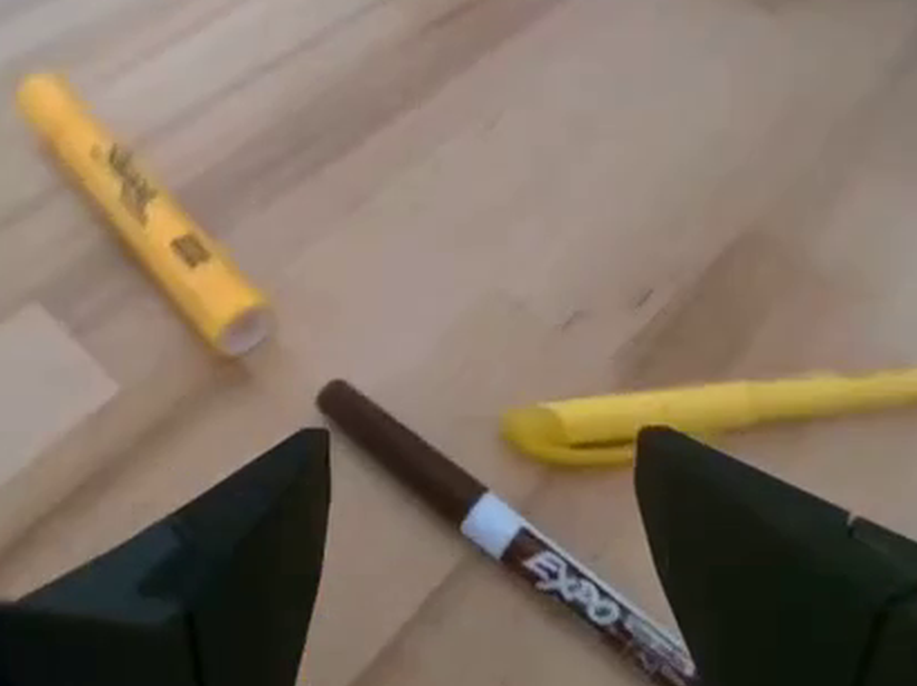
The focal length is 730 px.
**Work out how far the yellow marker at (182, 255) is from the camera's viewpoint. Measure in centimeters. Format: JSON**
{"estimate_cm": 18.9}

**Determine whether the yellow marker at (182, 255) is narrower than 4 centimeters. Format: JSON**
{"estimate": true}

